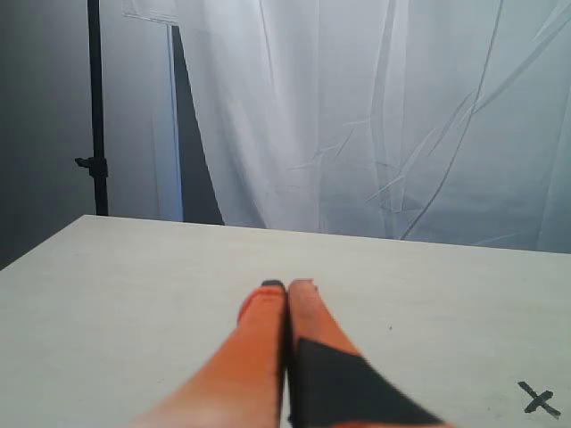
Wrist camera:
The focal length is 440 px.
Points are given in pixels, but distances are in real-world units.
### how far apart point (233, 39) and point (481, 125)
Estimated: 0.455 m.

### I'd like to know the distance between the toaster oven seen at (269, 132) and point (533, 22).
I can't tell, because I don't see any toaster oven.

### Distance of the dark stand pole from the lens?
0.776 m, roughly.

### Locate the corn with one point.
I can't find the corn in this picture.

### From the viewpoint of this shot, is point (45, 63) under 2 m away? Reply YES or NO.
YES

